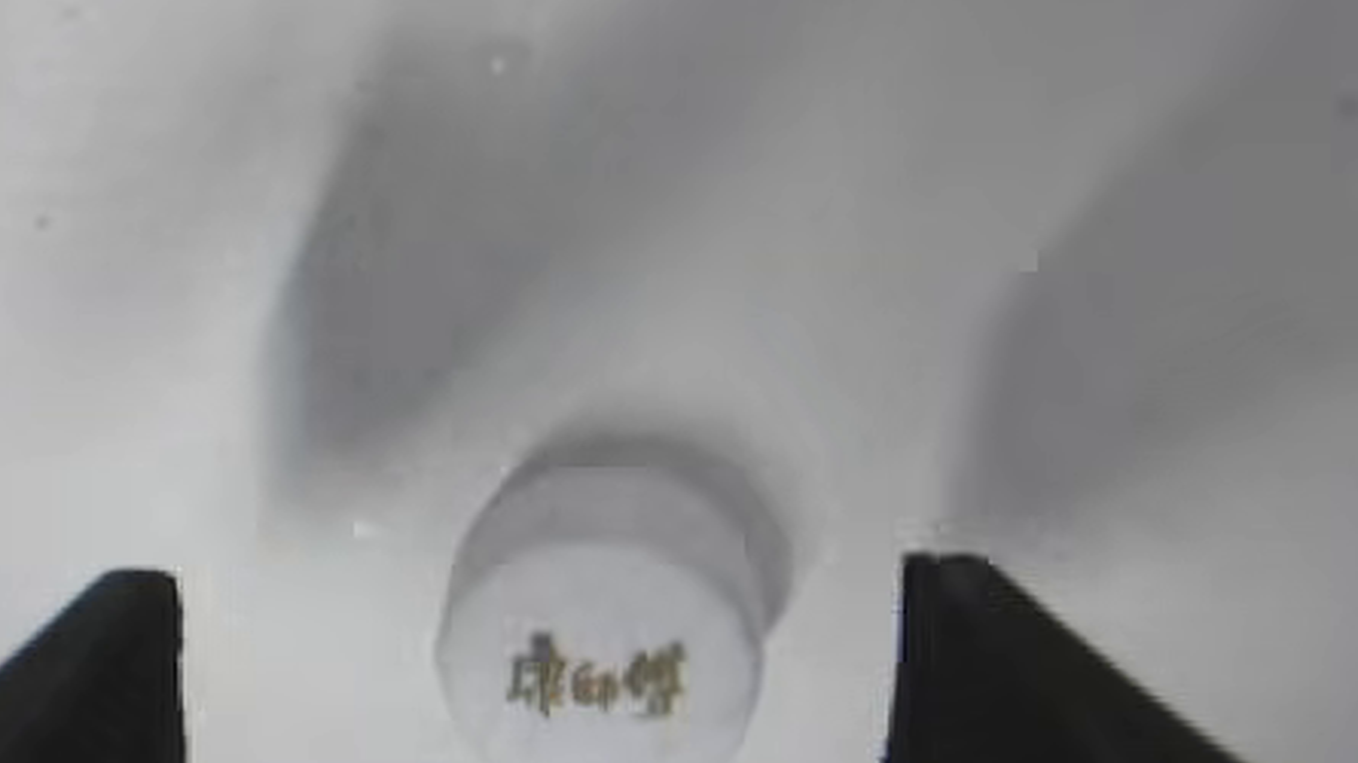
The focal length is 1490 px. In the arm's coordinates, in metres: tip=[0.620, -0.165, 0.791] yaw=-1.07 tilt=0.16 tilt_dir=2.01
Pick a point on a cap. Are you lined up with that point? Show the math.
Cap: pixel (602, 651)
Going straight down, the gripper lands at: (554, 622)
Gap right in the picture ~ 0.004 m
Gap up in the picture ~ -0.002 m
Picture right, in the arm's axes = (cos(yaw), sin(yaw)) = (cos(-1.07), sin(-1.07)) = (0.480, -0.877)
Picture up, in the arm's axes = (-sin(yaw), cos(yaw)) = (0.877, 0.480)
Move = gap right * picture right + gap up * picture up = 0.004 * (0.480, -0.877) + (-0.002) * (0.877, 0.480) = (0.000, -0.004) m
New position = tip + move = (0.620, -0.165) + (0.000, -0.004) = (0.620, -0.169) m
Distance to move = sqrt(0.000**2 + (-0.004)**2) = 0.004 m
Lined up (within 0.02 m)? 0.004 < 0.02, so yes
